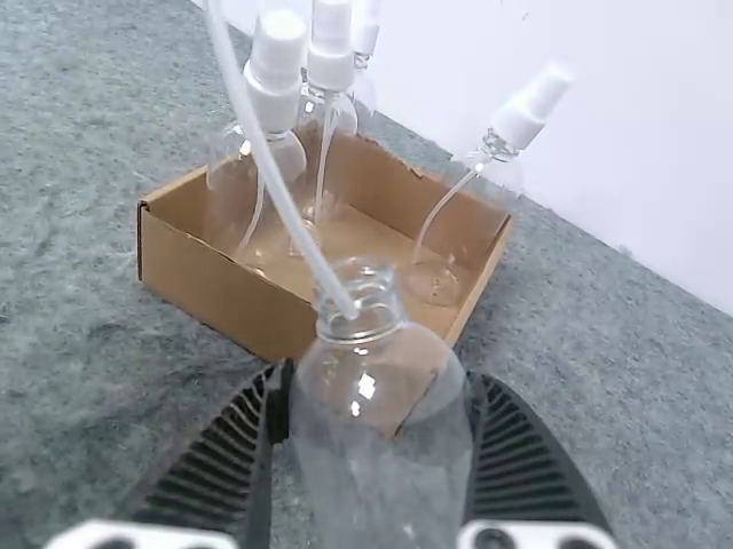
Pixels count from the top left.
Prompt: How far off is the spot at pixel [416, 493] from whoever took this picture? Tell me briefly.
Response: The spot at pixel [416, 493] sits about 119 millimetres away.

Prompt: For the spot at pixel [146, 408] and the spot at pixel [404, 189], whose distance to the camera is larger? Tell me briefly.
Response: I think the spot at pixel [404, 189].

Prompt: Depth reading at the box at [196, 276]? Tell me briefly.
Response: Approximately 237 millimetres.

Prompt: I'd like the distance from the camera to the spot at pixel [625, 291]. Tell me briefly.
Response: The camera is 391 millimetres from the spot at pixel [625, 291].

